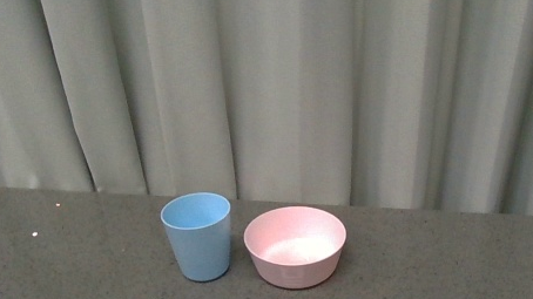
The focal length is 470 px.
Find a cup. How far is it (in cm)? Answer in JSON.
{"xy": [191, 242], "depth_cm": 51.2}
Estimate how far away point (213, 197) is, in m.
0.57
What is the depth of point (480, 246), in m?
0.61
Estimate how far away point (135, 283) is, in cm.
55.0
